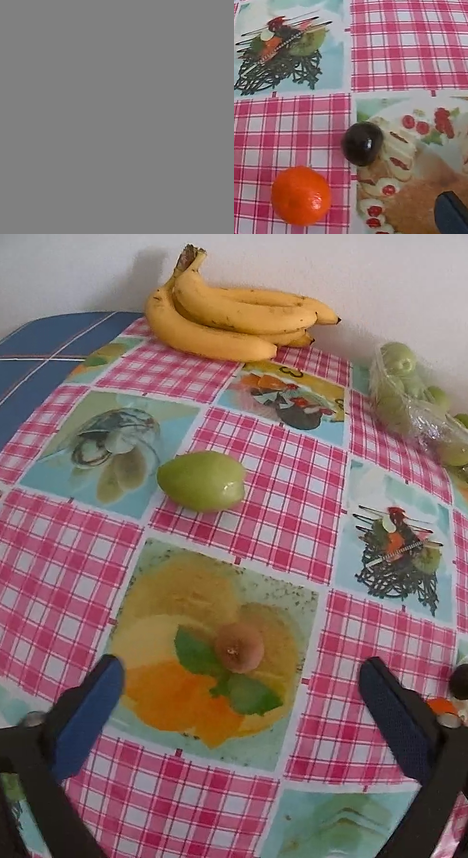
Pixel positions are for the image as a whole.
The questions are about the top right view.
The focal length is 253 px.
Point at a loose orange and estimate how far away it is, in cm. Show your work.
Position in the image: (300, 194)
Edge pixels: (270, 196), (331, 196)
Span in pixels = 331 - 270 = 61 px
Actual span ≈ 3.6 cm
Depth = focal length · actual span / span in pixels = 253 · 3.6 / 61 = 14.9 cm
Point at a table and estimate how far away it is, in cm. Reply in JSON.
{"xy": [416, 43], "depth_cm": 19.1}
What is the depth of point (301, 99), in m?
0.192
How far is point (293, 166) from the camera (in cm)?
17.5
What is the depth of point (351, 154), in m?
0.152
